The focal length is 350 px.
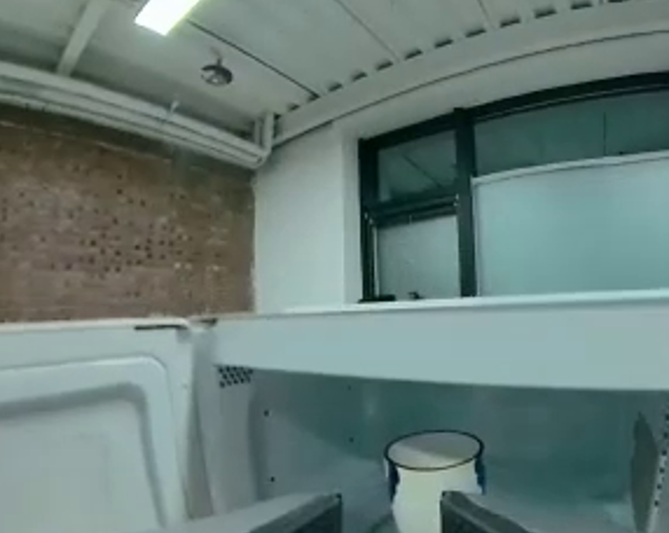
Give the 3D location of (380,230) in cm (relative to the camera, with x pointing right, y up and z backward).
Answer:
(39.8, 32.7, -314.3)

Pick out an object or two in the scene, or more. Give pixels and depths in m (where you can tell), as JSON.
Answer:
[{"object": "cup", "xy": [436, 489]}, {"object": "microwave", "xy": [585, 361], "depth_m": 0.114}]

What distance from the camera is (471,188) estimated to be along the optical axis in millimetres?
2611

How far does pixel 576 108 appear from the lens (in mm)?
2227

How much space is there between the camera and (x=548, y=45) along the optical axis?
6.358 ft

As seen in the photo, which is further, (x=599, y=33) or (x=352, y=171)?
(x=352, y=171)

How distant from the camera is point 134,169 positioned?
282.2cm

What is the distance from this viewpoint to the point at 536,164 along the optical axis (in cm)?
240.4

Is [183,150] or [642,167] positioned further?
[183,150]

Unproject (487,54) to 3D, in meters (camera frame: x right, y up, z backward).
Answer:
(1.002, 1.513, -2.190)

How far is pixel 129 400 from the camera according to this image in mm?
222

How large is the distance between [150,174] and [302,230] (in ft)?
4.569

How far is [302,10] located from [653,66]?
235.9cm

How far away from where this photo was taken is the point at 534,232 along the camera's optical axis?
229.7 cm

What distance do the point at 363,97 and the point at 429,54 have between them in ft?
2.022

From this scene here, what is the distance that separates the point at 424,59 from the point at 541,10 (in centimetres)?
90.0

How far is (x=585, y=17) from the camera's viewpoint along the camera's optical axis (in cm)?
177.2

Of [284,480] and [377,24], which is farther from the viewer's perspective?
[377,24]
